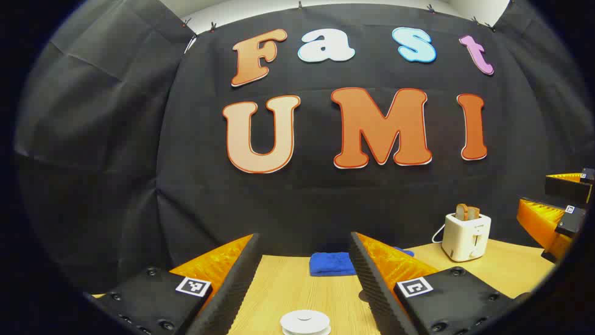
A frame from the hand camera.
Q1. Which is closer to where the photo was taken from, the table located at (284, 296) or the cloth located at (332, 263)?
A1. the table

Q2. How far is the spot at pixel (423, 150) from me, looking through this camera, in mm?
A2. about 584 millimeters

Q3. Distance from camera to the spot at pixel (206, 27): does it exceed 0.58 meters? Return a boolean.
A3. true

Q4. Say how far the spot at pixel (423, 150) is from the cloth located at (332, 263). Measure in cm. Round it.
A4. about 55 centimeters

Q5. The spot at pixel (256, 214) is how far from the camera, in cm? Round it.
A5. about 71 centimeters

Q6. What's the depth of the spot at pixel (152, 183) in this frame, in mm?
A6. about 672 millimeters

